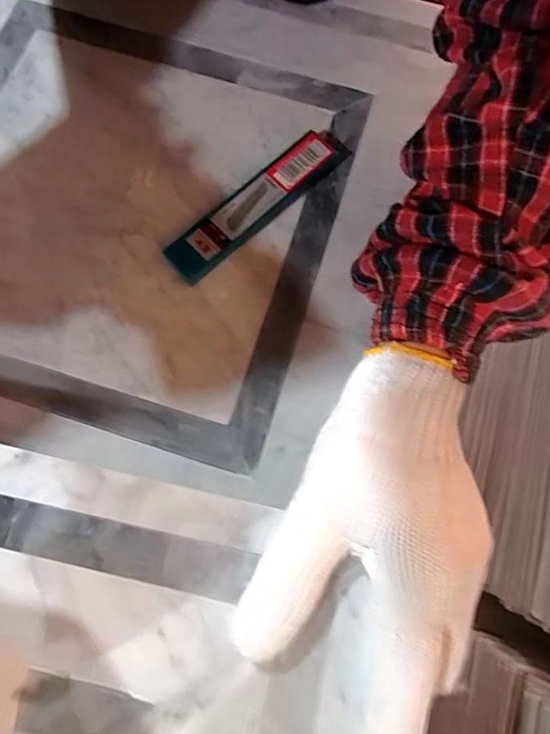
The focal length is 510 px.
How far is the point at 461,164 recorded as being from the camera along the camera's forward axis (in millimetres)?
220

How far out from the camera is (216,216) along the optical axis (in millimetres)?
278

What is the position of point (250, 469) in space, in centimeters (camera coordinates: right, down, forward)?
(-1.2, 5.1, 26.1)

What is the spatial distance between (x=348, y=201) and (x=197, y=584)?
0.697 feet

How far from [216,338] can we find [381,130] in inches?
6.38

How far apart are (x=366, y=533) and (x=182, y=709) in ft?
0.33

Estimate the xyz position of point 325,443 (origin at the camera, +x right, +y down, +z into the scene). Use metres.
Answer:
(0.022, 0.032, 0.218)

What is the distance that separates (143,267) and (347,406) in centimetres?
14.2

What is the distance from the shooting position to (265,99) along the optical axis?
0.30 meters

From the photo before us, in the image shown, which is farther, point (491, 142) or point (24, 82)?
point (24, 82)

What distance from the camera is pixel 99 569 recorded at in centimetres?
22.0

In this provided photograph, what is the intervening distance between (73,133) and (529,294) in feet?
0.88

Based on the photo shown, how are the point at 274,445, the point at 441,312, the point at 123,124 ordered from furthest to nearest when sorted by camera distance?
the point at 123,124
the point at 274,445
the point at 441,312

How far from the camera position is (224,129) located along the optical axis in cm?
30.1

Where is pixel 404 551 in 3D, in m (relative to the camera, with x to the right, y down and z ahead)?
(0.049, 0.068, 0.193)

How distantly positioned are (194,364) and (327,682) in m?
0.15

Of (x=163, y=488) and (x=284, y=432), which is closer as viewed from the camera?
(x=163, y=488)

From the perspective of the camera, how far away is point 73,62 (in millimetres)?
305

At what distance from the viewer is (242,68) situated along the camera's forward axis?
1.007 feet

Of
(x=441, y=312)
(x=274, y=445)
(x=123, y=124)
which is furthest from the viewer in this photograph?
(x=123, y=124)

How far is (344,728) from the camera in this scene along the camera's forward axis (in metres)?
0.21

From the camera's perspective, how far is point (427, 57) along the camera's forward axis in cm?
30.6

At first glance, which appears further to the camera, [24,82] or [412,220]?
[24,82]
